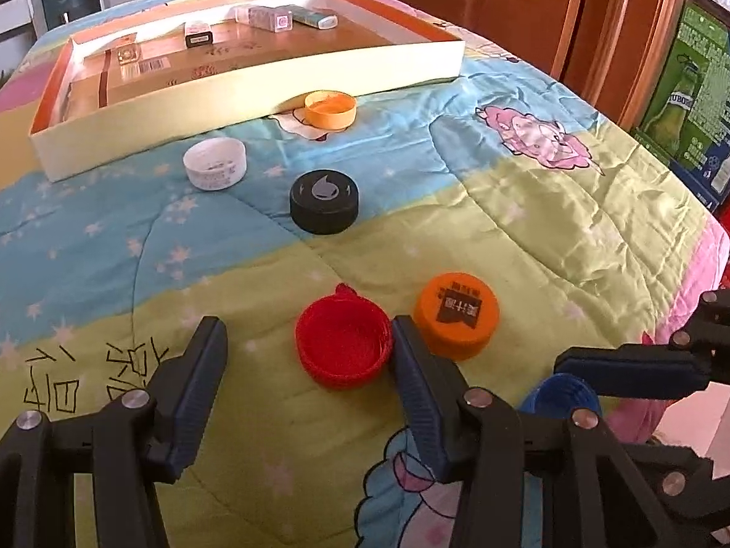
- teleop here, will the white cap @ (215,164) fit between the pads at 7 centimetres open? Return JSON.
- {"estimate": true}
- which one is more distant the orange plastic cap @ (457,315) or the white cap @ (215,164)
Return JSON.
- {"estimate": "white cap"}
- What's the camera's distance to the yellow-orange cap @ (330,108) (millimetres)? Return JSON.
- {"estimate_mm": 215}
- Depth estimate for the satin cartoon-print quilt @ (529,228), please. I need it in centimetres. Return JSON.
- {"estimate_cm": 15.9}
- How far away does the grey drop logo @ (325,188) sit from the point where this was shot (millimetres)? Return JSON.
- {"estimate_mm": 161}
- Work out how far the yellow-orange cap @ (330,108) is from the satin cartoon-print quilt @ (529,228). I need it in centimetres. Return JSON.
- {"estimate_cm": 12.9}
